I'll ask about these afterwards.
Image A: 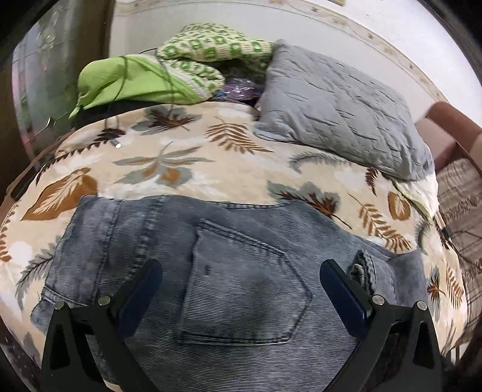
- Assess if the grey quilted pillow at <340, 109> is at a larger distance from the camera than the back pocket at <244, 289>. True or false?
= True.
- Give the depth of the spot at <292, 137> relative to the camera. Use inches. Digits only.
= 17.0
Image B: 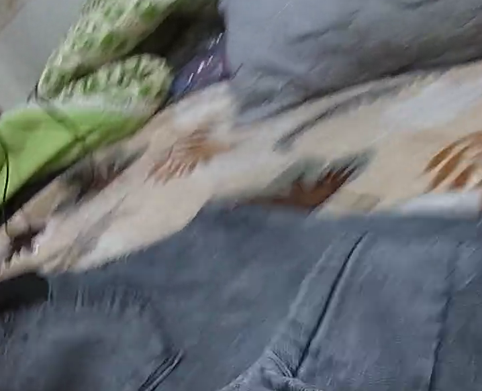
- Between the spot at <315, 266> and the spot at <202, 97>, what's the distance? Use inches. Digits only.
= 19.9
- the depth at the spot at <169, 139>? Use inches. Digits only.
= 23.6
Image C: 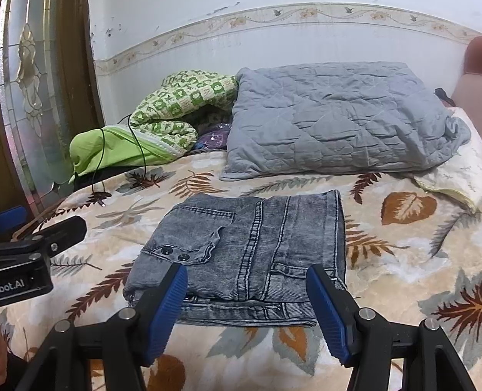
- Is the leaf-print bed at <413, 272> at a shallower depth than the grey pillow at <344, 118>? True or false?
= True.
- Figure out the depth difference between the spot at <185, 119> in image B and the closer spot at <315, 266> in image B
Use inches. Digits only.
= 16.6
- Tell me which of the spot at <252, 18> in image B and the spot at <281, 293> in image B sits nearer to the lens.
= spot at <281, 293> in image B
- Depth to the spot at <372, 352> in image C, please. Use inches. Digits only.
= 2.0
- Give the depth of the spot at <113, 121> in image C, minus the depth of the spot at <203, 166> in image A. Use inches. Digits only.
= 34.0
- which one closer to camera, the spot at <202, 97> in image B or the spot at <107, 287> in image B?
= spot at <107, 287> in image B
